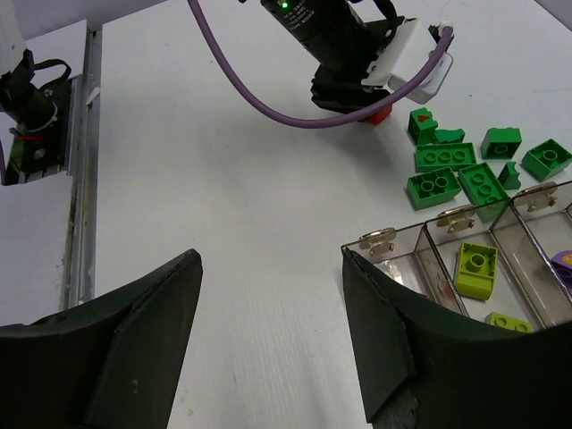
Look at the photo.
1. If this photo were placed immediately to the left of another photo, would the small green plastic brick @ column 549, row 158 be closer to the join than to this photo's outer edge?
yes
2. Reading the camera's view from left to right, is the gripper reached after the small green plastic brick @ column 549, row 158?
no
